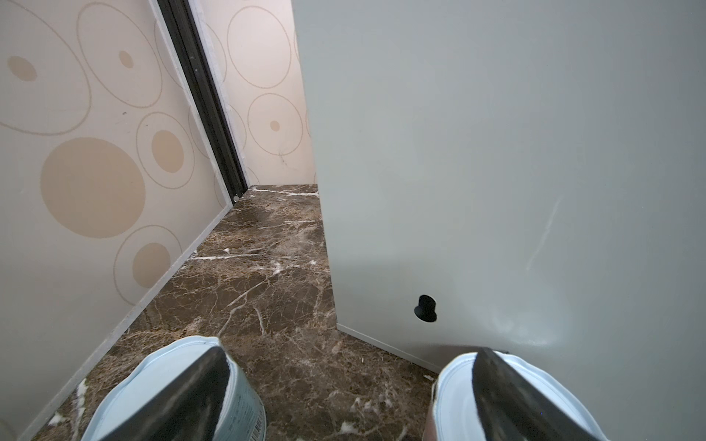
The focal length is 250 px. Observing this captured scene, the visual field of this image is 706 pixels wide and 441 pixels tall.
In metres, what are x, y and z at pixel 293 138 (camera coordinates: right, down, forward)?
(-0.107, -0.145, 0.472)

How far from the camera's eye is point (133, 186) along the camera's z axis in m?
0.319

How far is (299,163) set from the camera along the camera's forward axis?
1.632 ft

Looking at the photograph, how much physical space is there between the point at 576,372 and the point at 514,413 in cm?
9.9

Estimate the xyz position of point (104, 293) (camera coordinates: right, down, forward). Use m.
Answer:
(-0.284, 0.079, 0.285)

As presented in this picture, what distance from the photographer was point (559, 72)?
0.259 feet

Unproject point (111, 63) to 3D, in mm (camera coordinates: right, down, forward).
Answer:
(-285, -175, 295)

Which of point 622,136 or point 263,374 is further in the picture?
point 263,374

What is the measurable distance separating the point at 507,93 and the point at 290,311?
0.771ft

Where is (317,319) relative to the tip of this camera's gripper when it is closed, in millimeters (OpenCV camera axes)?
(-31, 39, 144)

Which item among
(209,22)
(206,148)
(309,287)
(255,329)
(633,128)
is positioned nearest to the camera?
(633,128)

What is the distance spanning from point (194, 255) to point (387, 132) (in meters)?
0.320

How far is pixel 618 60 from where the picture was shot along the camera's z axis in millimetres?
72

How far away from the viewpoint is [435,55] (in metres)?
0.091

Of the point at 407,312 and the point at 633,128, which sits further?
the point at 407,312

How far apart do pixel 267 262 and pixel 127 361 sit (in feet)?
0.483

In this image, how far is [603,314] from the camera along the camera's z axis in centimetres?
11.1

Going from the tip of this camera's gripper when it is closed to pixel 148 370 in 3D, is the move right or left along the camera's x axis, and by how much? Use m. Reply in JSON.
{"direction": "left", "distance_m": 0.120}

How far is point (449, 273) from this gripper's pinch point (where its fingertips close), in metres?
0.075

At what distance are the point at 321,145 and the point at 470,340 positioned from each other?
0.475ft

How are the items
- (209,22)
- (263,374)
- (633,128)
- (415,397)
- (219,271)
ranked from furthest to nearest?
1. (209,22)
2. (219,271)
3. (263,374)
4. (415,397)
5. (633,128)

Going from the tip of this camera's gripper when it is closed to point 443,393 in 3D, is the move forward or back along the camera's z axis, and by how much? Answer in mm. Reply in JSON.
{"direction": "forward", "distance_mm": 35}

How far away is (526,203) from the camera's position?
4.03 inches

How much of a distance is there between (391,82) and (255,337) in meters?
0.225

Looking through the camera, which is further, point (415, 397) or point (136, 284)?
point (136, 284)

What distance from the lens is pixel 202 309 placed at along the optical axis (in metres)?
0.258

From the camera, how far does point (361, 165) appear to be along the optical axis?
0.423 ft
